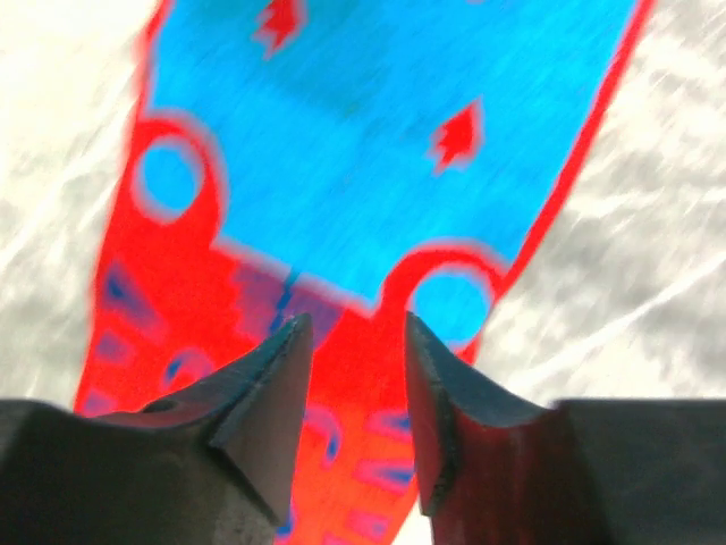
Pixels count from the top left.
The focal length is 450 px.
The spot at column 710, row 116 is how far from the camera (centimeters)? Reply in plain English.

The spot at column 710, row 116 sits about 21.9 centimetres away.

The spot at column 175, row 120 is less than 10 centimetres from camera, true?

Nope

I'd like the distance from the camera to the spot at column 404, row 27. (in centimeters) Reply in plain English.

I'd say 23.6 centimetres.

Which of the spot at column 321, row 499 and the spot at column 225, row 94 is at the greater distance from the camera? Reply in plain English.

It's the spot at column 321, row 499.

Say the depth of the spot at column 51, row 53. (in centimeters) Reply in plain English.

I'd estimate 27.9 centimetres.

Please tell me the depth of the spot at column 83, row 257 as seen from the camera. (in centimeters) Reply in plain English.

Roughly 30.8 centimetres from the viewpoint.

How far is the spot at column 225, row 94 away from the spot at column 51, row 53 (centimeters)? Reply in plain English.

approx 12.2 centimetres

